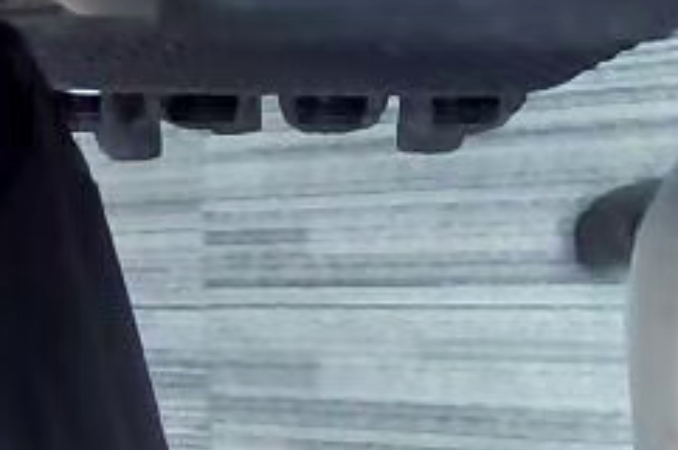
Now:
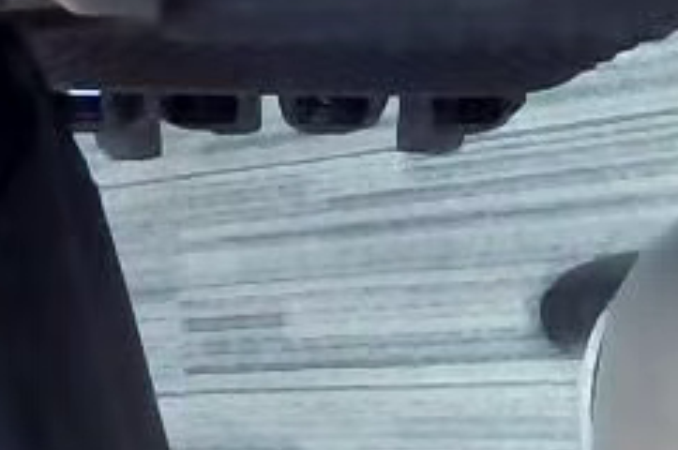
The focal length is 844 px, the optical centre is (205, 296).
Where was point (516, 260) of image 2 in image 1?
[552, 180]
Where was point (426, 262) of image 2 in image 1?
[459, 181]
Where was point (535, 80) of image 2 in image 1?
on the gripper
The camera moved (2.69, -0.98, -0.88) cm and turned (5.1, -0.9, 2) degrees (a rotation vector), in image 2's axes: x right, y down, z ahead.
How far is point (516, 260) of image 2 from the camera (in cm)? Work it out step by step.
In image 1: (552, 180)
Lens distortion: small
Without the rotation = (552, 180) rotated by (-5.1, 0.9, -2) degrees = (561, 243)
Shift in x = 561 - 516 = 45 px
Pixels from centre = 561 - 205 = 356 px
Depth = (focal length · move right - pixels from centre · move ahead) / shift = (844 · 2.69 - 356 · (-0.88)) / 45 = (2270.36 - (-313.28)) / 45 = 2583.64 / 45 = 57.4 cm
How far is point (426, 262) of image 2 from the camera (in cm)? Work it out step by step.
In image 1: (459, 181)
Lens distortion: small
Without the rotation = (459, 181) rotated by (-5.1, 0.9, -2) degrees = (468, 247)
Shift in x = 468 - 426 = 42 px
Pixels from centre = 468 - 205 = 263 px
Depth = (focal length · move right - pixels from centre · move ahead) / shift = (844 · 2.69 - 263 · (-0.88)) / 42 = (2270.36 - (-231.44)) / 42 = 2501.8 / 42 = 59.6 cm
